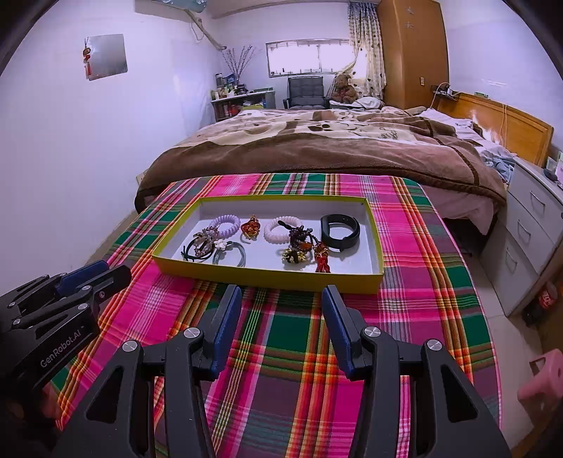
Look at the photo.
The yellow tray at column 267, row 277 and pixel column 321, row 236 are 9.4cm apart.
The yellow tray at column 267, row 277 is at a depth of 22.1cm.
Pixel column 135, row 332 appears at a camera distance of 19.6cm.
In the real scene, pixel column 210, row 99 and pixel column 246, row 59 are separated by 80.3cm, point to point.
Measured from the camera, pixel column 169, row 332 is 19.9cm away.
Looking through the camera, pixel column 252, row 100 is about 238.7cm away.
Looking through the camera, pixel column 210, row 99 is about 228.5cm away.
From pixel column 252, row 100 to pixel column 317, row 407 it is 296.6cm.
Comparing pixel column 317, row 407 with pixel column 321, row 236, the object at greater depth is pixel column 321, row 236.
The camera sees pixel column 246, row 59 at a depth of 222.0cm.
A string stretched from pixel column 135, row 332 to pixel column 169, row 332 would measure 5.2cm.
